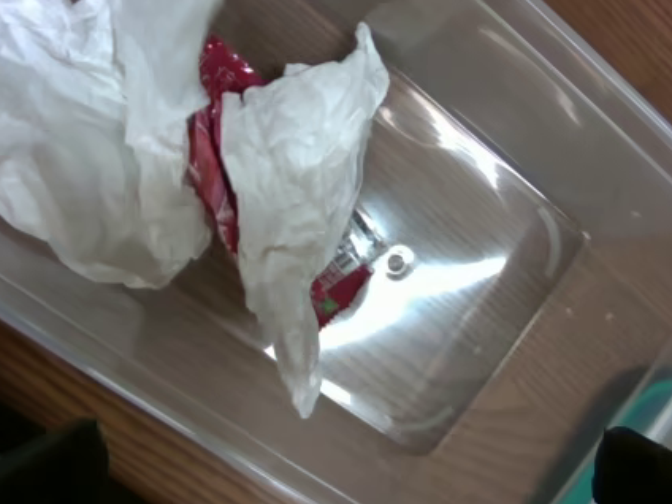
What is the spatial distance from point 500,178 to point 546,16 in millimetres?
113

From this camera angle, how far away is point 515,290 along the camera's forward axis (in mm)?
284

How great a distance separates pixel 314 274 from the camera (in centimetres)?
25.1

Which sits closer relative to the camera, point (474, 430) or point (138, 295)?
point (138, 295)

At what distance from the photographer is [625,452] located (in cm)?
8.4

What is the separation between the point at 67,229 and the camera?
223mm

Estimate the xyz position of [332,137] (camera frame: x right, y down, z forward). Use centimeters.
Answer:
(-0.2, -5.2, 23.8)

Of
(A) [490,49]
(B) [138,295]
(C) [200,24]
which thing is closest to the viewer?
(A) [490,49]

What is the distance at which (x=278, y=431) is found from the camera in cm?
27.3

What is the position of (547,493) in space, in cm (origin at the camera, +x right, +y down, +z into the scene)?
(12.6, 14.4, 29.7)

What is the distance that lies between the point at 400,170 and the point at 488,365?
0.120 m

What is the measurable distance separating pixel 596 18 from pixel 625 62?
0.029 metres

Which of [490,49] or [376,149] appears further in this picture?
[376,149]

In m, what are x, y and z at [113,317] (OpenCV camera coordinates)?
(-0.110, 0.033, 0.258)

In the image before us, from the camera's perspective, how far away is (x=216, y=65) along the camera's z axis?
23.6 cm

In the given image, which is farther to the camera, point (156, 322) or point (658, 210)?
point (156, 322)

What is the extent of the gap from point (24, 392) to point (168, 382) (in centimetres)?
6.9

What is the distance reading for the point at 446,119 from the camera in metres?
0.271

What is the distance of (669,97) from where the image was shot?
0.288m

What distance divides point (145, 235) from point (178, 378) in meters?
0.078

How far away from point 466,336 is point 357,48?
160mm

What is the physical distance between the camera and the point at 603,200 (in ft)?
0.802

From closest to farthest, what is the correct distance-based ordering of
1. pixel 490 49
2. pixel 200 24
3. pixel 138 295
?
pixel 490 49 < pixel 200 24 < pixel 138 295
